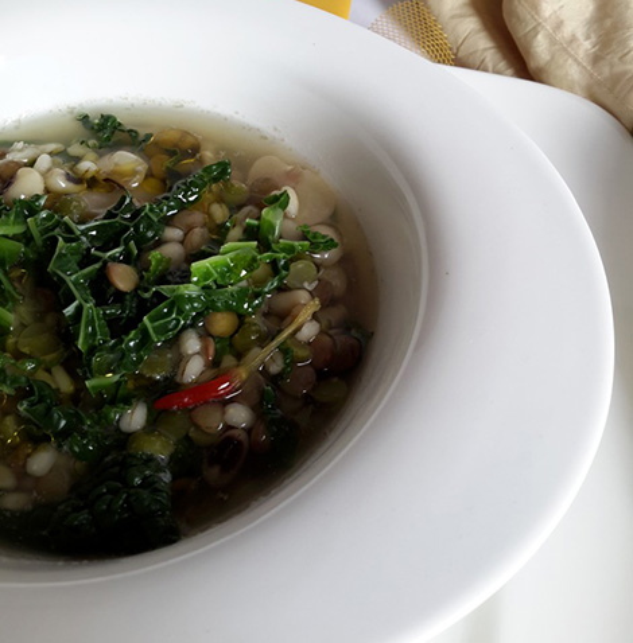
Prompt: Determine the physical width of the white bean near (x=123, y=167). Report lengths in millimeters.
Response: 8

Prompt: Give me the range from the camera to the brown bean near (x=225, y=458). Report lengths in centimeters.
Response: 23.7

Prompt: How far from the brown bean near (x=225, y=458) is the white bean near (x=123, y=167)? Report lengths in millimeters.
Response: 89

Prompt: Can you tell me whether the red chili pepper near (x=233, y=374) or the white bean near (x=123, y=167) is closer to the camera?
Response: red chili pepper

